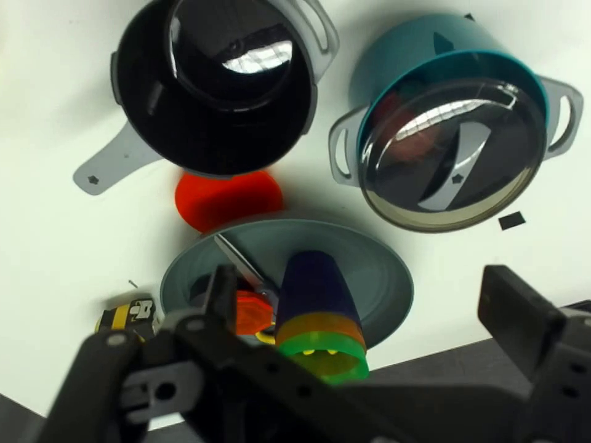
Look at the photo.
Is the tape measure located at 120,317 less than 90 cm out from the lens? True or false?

True.

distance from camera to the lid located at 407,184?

The distance from the camera to the lid located at 407,184 is 29.5 cm.

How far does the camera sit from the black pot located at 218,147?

Judging by eye, the black pot located at 218,147 is 30.4 cm from the camera.

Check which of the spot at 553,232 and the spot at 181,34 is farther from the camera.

Depth comparison of the spot at 553,232 and the spot at 181,34: the farther is the spot at 553,232.

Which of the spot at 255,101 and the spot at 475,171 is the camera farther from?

For the spot at 255,101 versus the spot at 475,171, the deeper object is the spot at 255,101.

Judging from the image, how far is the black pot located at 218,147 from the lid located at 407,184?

Straight-line distance, the black pot located at 218,147 to the lid located at 407,184: 12.8 cm.

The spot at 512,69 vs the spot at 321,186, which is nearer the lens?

Looking at the spot at 512,69 and the spot at 321,186, what sits nearer the lens is the spot at 512,69.

